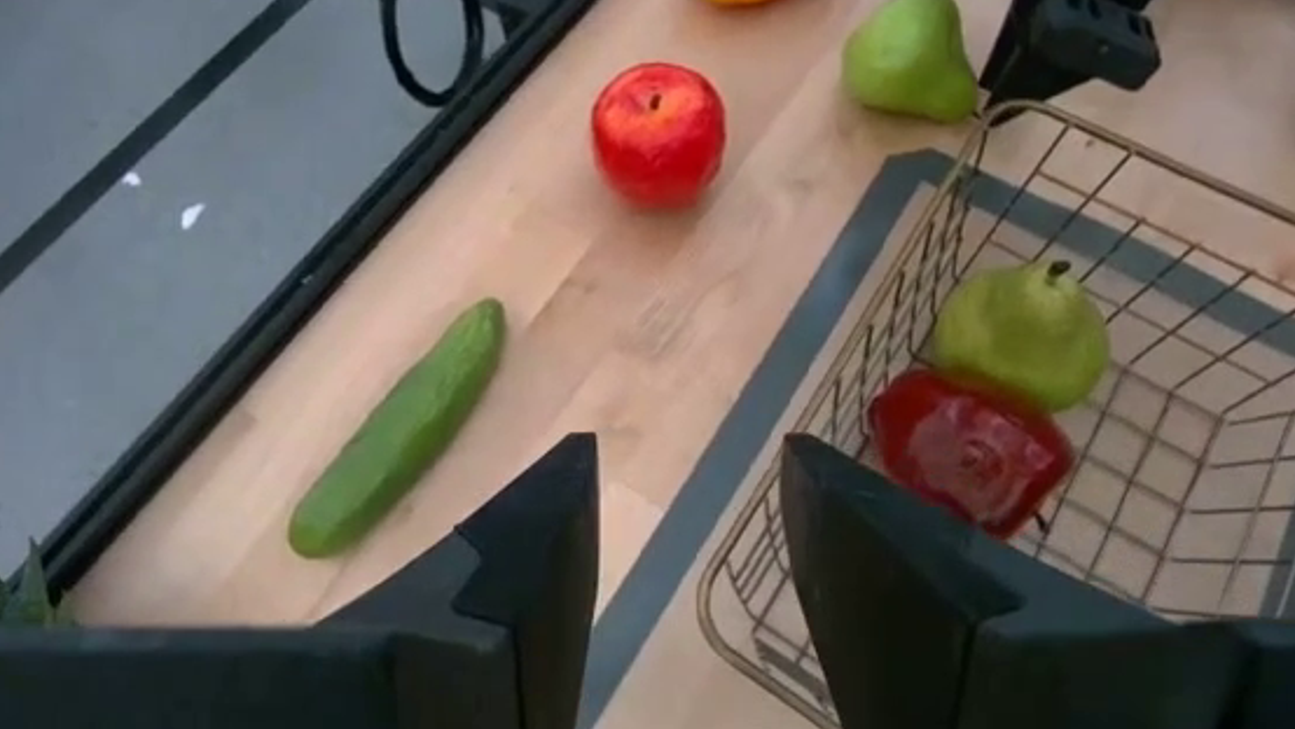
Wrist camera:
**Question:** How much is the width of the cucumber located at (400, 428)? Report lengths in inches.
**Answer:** Approx. 1.7 inches

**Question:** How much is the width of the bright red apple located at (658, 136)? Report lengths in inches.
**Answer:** Approx. 2.9 inches

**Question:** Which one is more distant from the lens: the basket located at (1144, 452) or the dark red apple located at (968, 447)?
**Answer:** The basket

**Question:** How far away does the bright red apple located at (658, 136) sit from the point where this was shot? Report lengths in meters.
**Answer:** Approx. 0.409 meters

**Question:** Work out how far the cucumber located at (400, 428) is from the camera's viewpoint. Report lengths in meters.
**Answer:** Approx. 0.392 meters

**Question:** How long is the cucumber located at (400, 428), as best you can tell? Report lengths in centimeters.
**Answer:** Approx. 15.9 centimeters

